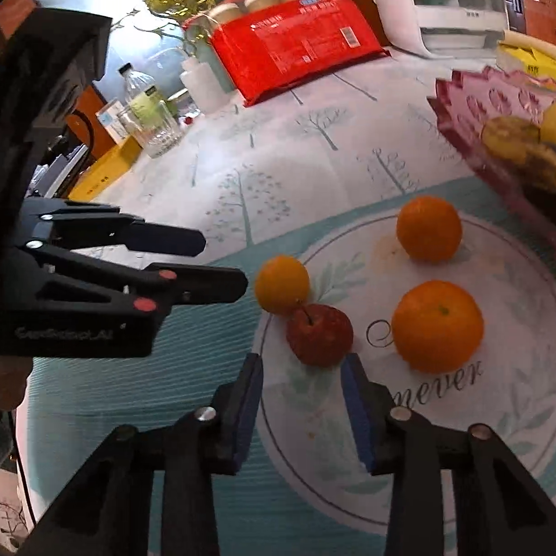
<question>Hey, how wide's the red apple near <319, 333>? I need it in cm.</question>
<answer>3.5 centimeters</answer>
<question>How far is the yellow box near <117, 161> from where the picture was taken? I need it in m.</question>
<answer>0.430 meters</answer>
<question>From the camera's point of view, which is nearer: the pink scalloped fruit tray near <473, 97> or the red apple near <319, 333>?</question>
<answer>the red apple</answer>
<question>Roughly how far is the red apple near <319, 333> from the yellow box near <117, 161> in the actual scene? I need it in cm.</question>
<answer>55.8 centimeters</answer>
